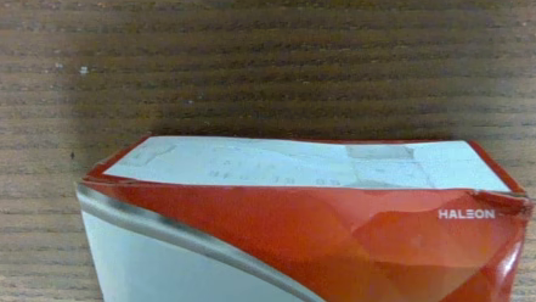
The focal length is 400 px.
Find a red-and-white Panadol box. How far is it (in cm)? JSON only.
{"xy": [306, 261], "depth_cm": 6.1}
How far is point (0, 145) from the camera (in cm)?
8.7
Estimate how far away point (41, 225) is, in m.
0.093
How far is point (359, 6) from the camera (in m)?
0.080
